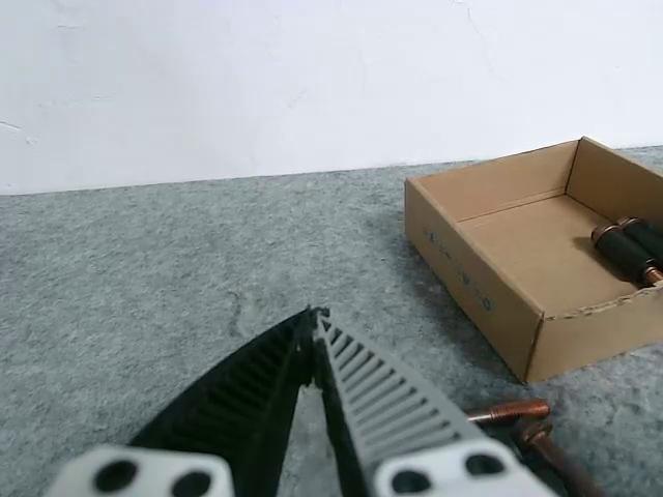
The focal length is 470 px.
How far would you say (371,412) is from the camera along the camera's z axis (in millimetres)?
91

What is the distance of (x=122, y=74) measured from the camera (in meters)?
0.394

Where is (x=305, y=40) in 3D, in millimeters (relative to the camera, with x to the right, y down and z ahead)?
(-22, -170, 383)

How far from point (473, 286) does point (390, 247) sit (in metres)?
0.091

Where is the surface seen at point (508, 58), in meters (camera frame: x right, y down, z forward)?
(0.149, -0.161, 0.397)

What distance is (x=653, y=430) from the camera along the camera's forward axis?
21.6 cm

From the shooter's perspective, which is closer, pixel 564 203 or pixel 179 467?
pixel 179 467

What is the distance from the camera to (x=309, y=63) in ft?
1.291

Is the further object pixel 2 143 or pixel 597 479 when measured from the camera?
pixel 2 143

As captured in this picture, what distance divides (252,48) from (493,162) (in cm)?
21.4

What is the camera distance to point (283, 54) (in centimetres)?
38.8

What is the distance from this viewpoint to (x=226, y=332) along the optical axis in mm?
284

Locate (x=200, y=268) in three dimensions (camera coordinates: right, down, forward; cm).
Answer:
(-9.5, 1.4, 33.9)

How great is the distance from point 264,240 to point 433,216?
135 mm

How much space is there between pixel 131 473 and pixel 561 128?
0.461m

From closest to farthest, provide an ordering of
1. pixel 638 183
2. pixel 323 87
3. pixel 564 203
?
pixel 638 183, pixel 564 203, pixel 323 87

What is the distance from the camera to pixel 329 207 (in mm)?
395

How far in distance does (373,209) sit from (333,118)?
0.097 meters

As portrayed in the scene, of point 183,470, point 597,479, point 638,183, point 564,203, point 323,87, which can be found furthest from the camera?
point 323,87

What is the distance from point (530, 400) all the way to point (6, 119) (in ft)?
1.530

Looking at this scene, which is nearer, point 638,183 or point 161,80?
point 638,183

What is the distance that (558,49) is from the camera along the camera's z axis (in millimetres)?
393

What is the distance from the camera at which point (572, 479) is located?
194 mm
